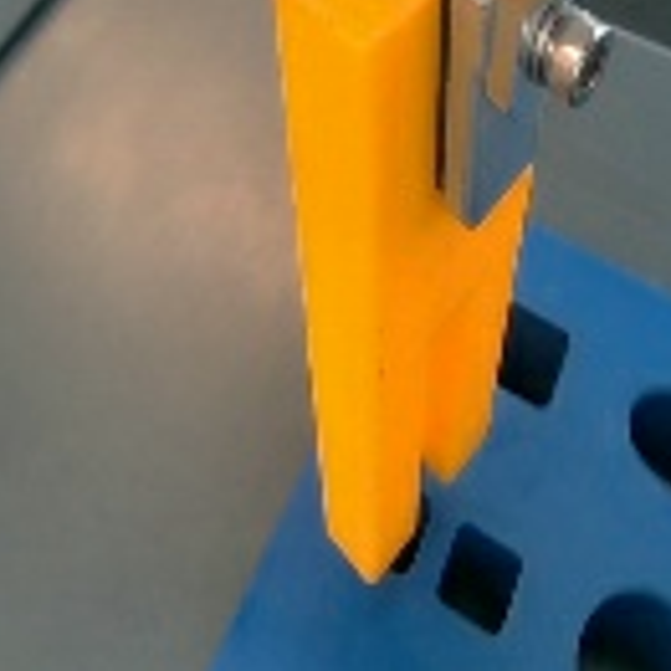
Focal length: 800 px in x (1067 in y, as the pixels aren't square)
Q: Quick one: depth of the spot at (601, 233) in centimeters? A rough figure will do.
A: 38
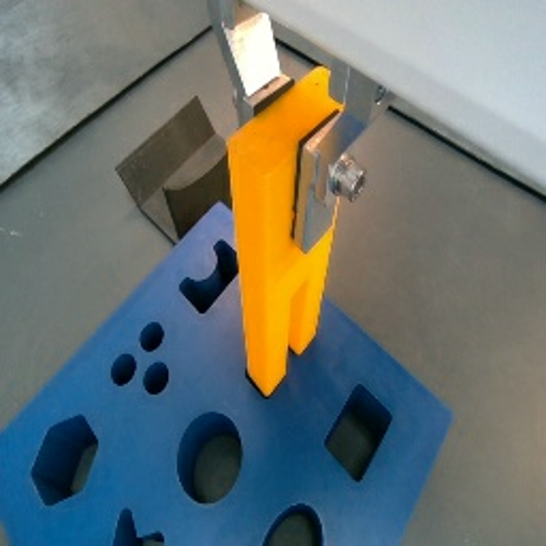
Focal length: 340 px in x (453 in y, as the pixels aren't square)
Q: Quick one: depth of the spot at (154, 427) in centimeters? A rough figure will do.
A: 23
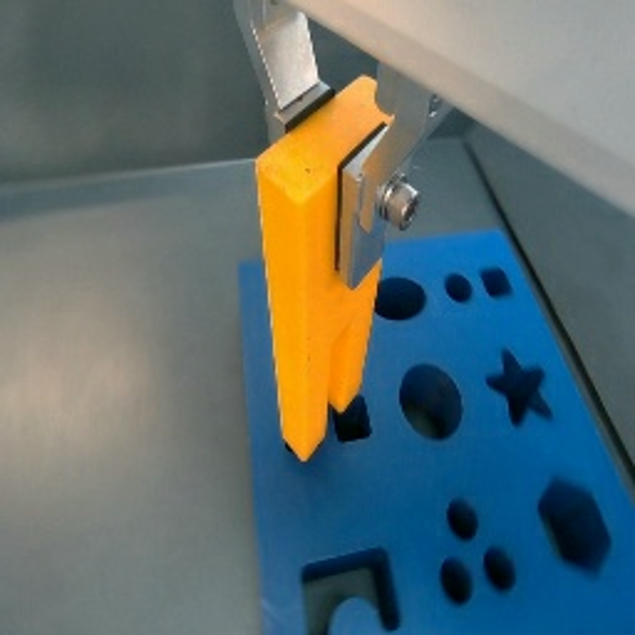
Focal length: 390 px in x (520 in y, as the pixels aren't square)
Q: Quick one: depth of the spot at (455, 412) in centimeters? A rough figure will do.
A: 27
